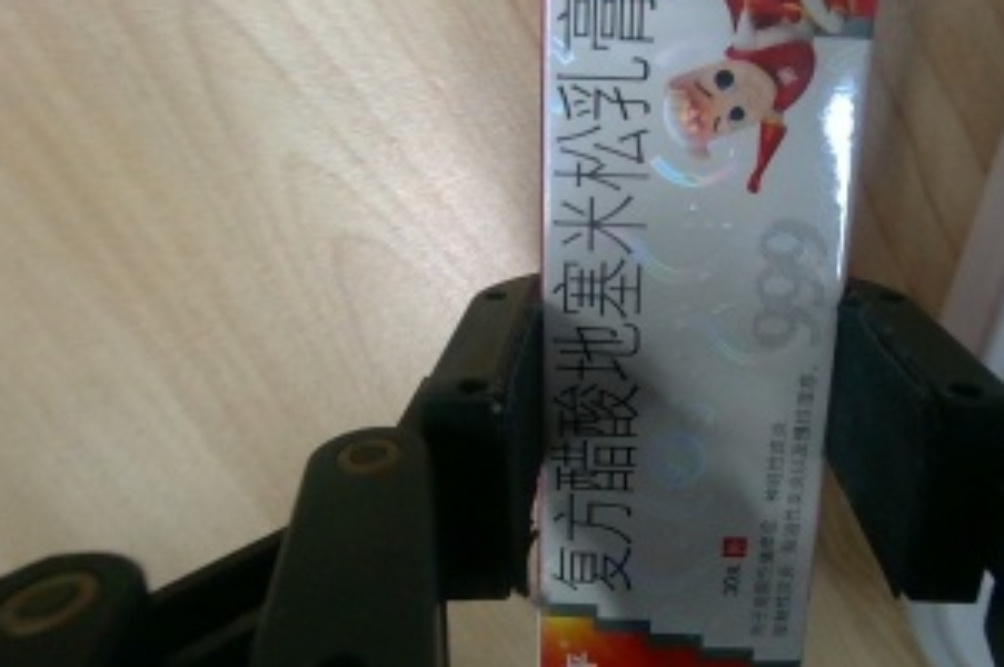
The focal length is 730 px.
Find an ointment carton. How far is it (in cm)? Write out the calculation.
Pixel: (692, 271)
Opposite edges: (543, 299), (834, 306)
Apparent span = √((834 - 543)² + (306 - 299)²) = 291 px
True span ≈ 3.5 cm
Distance from the camera = focal length · true span / apparent span = 730 · 3.5 / 291 = 8.8 cm
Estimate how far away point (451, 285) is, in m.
0.128
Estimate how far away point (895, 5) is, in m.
0.114
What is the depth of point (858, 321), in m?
0.086
